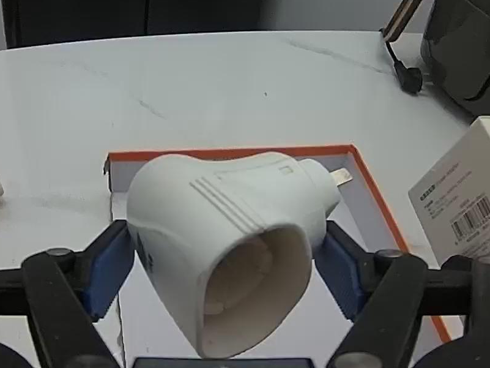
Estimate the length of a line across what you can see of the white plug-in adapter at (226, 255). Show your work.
True span ≈ 5.0 cm
Endpoints: (139, 258), (312, 253)
Span in the image = √((312 - 139)² + (258 - 253)²) = 173 px
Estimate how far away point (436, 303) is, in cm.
9.1
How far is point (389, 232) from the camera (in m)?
0.37
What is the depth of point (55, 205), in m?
0.38
